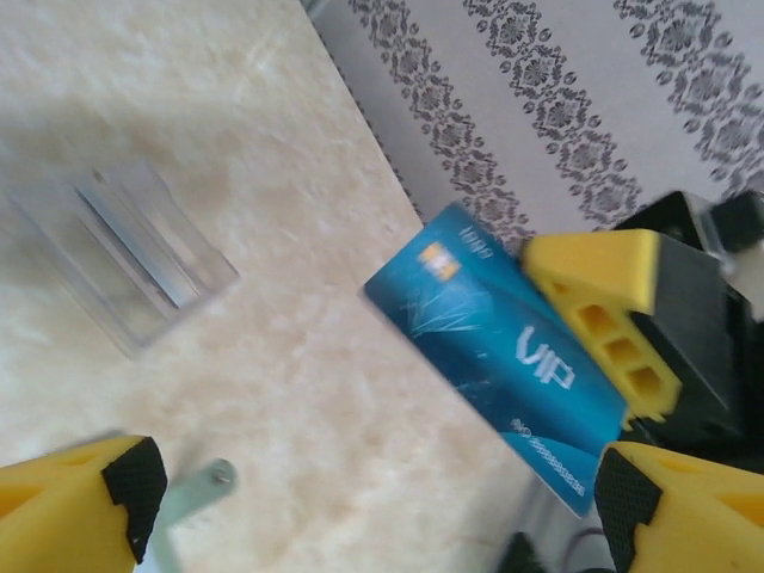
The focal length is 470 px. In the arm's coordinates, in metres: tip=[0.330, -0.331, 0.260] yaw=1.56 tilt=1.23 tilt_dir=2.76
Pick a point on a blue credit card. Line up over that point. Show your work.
Blue credit card: pixel (451, 291)
Where the gripper would land: (30, 556)
Error right in the picture ≈ 0.025 m
Error up in the picture ≈ 0.051 m
Picture right, in the arm's axes = (cos(yaw), sin(yaw)) = (cos(1.56), sin(1.56)) = (0.011, 1.000)
Picture up, in the arm's axes = (-sin(yaw), cos(yaw)) = (-1.000, 0.011)
Move = error right × picture right + error up × picture up = 0.025 × (0.011, 1.000) + 0.051 × (-1.000, 0.011) = (-0.051, 0.026) m
Target = tip + move = (0.330, -0.331) + (-0.051, 0.026) = (0.279, -0.305) m
Length of the move = √((-0.051)² + 0.026²) = 0.057 m
Lined up before the move (within 0.02 m)? 0.057 ≥ 0.02, so no
